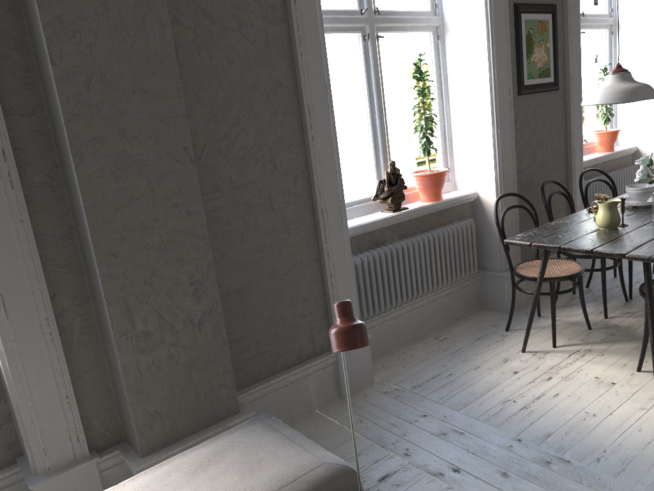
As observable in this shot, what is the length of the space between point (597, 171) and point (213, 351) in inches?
133

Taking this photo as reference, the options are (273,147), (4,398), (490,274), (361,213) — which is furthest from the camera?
(490,274)

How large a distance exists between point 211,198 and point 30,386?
1.06m

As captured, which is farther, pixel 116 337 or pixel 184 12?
pixel 184 12

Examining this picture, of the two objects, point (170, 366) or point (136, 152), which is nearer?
point (136, 152)

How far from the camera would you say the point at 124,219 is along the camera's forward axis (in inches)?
86.4

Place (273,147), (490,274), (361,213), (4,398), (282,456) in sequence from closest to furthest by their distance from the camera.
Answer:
(282,456)
(4,398)
(273,147)
(361,213)
(490,274)

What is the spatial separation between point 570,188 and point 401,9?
508 centimetres

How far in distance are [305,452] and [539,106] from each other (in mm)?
3248

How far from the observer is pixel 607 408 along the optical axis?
111 inches

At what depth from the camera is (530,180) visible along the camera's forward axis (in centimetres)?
424

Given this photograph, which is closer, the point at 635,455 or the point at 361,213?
the point at 635,455

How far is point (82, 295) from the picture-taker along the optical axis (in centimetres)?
232

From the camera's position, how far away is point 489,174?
13.1 ft

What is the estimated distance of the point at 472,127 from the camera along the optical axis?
401cm

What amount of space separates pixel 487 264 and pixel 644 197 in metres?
1.13

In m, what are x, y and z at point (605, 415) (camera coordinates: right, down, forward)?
(1.24, 0.83, 2.75)

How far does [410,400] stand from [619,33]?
14.4ft

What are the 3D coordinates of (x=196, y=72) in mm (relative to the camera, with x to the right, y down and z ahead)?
(-691, -770, 2521)

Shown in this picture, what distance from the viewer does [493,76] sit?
380 cm

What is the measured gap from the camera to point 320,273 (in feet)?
10.1

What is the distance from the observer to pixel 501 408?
2.93m

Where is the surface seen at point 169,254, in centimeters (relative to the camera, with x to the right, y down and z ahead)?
(-75, 4, 233)
